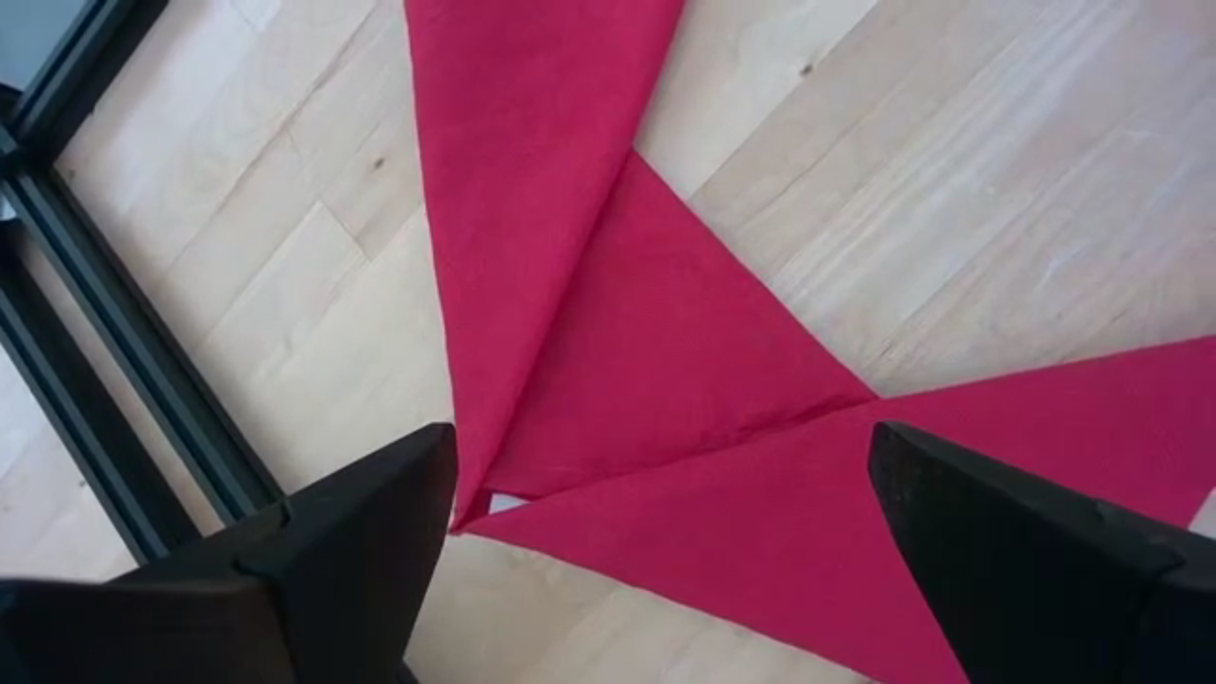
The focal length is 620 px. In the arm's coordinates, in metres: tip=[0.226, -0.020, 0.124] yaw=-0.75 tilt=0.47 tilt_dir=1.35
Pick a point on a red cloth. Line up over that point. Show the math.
Red cloth: pixel (660, 411)
Where the gripper would land: (726, 414)
Offset right in the picture ≈ -0.026 m
Offset up in the picture ≈ 0.002 m
Picture right, in the arm's axes = (cos(yaw), sin(yaw)) = (cos(-0.75), sin(-0.75)) = (0.732, -0.682)
Picture up, in the arm's axes = (-sin(yaw), cos(yaw)) = (0.682, 0.732)
Move = offset right · picture right + offset up · picture up = -0.026 · (0.732, -0.682) + 0.002 · (0.682, 0.732) = (-0.018, 0.019) m
Goal = tip + move = (0.226, -0.020) + (-0.018, 0.019) = (0.208, -0.001) m
Length of the move = √((-0.018)² + 0.019²) = 0.026 m
Lined up before moving (within 0.02 m)? 0.026 ≥ 0.02, so no
